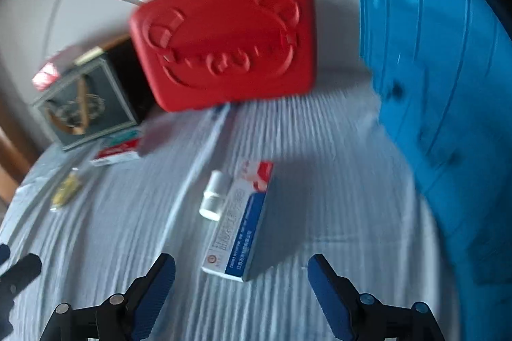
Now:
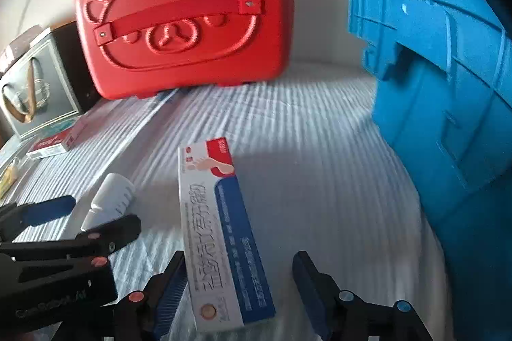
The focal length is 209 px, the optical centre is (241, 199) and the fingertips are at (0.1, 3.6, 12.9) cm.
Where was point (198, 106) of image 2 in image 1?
[254, 118]
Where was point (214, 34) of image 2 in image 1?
[263, 62]
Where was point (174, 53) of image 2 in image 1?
[231, 76]
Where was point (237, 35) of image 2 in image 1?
[279, 63]
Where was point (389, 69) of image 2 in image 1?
[389, 93]
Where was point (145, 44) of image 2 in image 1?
[206, 68]
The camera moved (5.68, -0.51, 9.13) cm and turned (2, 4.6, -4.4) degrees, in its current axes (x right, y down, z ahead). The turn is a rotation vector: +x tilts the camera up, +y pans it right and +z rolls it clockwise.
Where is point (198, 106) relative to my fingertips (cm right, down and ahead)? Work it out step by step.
In image 1: (254, 118)
Lens distortion: too large to triangulate
Depth ≈ 23.4 cm
Right of the camera ≈ -5.3 cm
Down from the camera ≈ -11.5 cm
From the fingertips = (right, down, depth) - fingertips = (-5.3, -11.5, 23.4) - (0.1, 3.6, 12.9) = (-5.4, -15.1, 10.5) cm
Between the fingers? no
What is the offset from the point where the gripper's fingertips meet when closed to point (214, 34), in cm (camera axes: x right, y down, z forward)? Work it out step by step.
In image 1: (263, 62)
Lens distortion: too large to triangulate
Depth ≈ 18.4 cm
Right of the camera ≈ -3.1 cm
Down from the camera ≈ -19.2 cm
From the fingertips = (right, down, depth) - fingertips = (-3.1, -19.2, 18.4) - (0.1, 3.6, 12.9) = (-3.2, -22.8, 5.5) cm
Between the fingers? no
